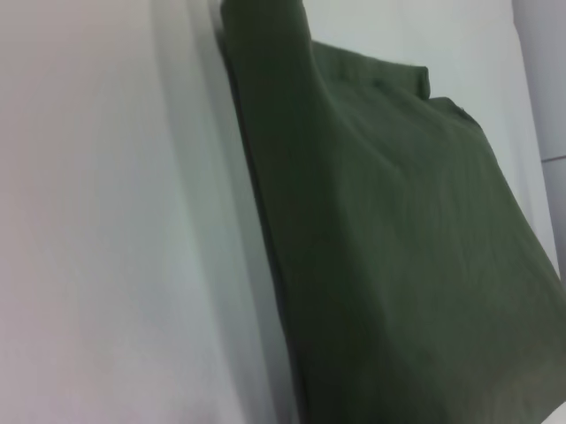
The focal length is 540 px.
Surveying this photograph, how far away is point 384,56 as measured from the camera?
34.5 cm

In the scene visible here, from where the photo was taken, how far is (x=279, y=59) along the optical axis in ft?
0.674

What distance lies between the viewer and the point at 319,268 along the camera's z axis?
0.668 feet

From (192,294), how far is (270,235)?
1.96 inches

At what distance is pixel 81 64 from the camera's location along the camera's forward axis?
6.10 inches

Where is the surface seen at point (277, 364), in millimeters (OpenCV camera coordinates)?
(0, 57, 204)

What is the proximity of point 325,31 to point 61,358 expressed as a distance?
21.4cm

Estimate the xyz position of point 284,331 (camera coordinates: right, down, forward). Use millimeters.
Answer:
(3, 46, 212)

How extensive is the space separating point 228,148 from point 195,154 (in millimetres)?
19

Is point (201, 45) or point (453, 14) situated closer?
point (201, 45)

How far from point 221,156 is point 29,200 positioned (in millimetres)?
77

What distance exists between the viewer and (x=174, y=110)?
0.182 m

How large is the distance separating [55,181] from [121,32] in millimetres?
56

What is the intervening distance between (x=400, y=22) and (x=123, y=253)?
29.9 centimetres

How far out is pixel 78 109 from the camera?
0.497 feet

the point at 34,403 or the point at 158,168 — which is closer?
the point at 34,403

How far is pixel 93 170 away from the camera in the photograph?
0.498ft

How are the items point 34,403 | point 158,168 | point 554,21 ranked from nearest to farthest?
point 34,403, point 158,168, point 554,21

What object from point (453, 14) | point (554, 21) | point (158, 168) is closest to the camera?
point (158, 168)

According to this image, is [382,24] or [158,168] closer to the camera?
[158,168]

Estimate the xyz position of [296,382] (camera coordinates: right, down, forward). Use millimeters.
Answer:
(8, 66, 212)

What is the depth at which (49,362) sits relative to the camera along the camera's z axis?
13.3cm

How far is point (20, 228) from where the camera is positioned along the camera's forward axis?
13.3 cm
